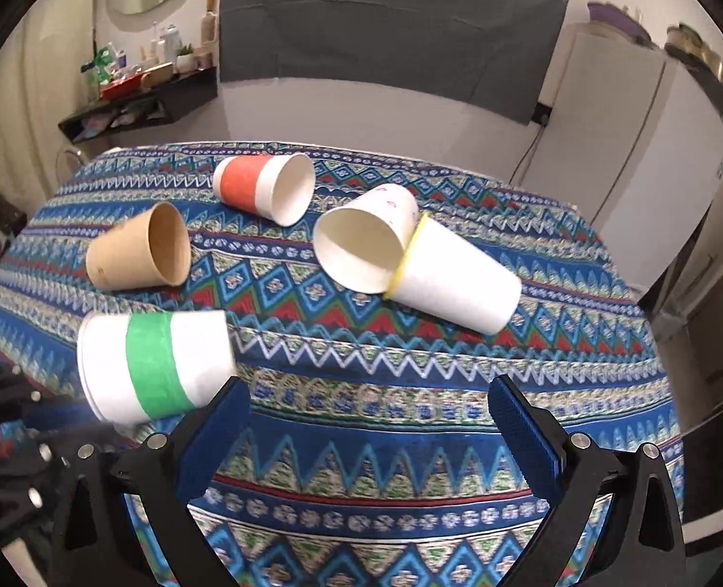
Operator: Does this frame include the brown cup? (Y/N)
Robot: Y
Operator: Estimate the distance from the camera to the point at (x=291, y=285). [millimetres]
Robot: 237
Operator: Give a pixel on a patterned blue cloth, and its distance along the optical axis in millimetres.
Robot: (x=414, y=385), 194 mm
